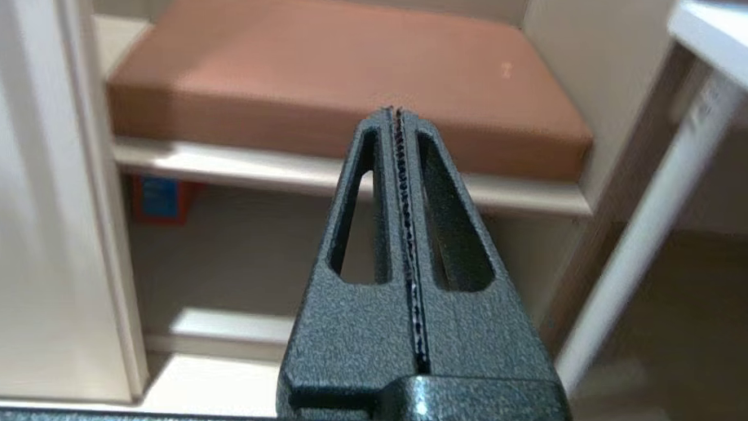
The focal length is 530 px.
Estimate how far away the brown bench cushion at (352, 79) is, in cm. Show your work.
Physical size: about 67.3 cm
Edges: (126, 56), (571, 102)
Size in pixels = sqrt((571 - 126)^2 + (102 - 56)^2) = 447 px
Depth = focal length * physical size / size in pixels = 530 * 67.3 / 447 = 79.8 cm
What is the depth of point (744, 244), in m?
1.351
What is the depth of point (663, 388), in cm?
102.3
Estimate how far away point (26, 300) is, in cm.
71.7
